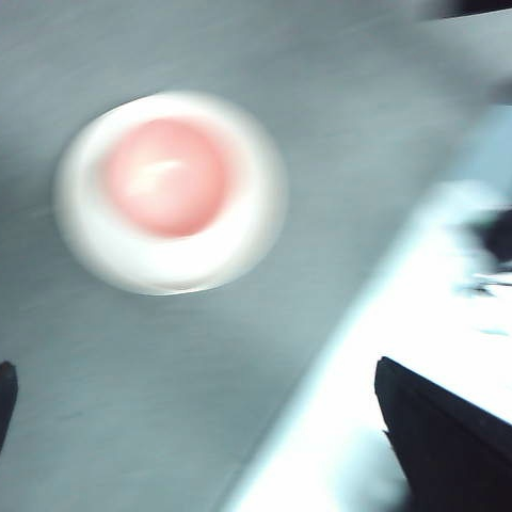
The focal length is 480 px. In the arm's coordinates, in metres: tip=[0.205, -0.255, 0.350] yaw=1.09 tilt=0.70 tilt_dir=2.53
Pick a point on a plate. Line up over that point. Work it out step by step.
Plate: at (243, 228)
Where the gripper would land: (160, 411)
Offset right in the picture ~ 0.077 m
Offset up in the picture ~ 0.170 m
Picture right, in the arm's axes = (cos(yaw), sin(yaw)) = (cos(1.09), sin(1.09)) = (0.462, 0.887)
Picture up, in the arm's axes = (-sin(yaw), cos(yaw)) = (-0.887, 0.462)
Move = offset right * picture right + offset up * picture up = 0.077 * (0.462, 0.887) + 0.170 * (-0.887, 0.462) = (-0.115, 0.147) m
Goal = tip + move = (0.205, -0.255) + (-0.115, 0.147) = (0.090, -0.108) m
Length of the move = sqrt((-0.115)**2 + 0.147**2) = 0.187 m
Already lined up (within 0.02 m)? 0.187 >= 0.02, so no
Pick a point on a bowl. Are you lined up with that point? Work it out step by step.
Bowl: at (166, 176)
Where the gripper would land: (160, 411)
Offset right in the picture ~ 0.001 m
Offset up in the picture ~ 0.223 m
Picture right, in the arm's axes = (cos(yaw), sin(yaw)) = (cos(1.09), sin(1.09)) = (0.462, 0.887)
Picture up, in the arm's axes = (-sin(yaw), cos(yaw)) = (-0.887, 0.462)
Move = offset right * picture right + offset up * picture up = 0.001 * (0.462, 0.887) + 0.223 * (-0.887, 0.462) = (-0.197, 0.104) m
Goal = tip + move = (0.205, -0.255) + (-0.197, 0.104) = (0.008, -0.151) m
Length of the move = sqrt((-0.197)**2 + 0.104**2) = 0.223 m
Lined up (within 0.02 m)? 0.223 >= 0.02, so no
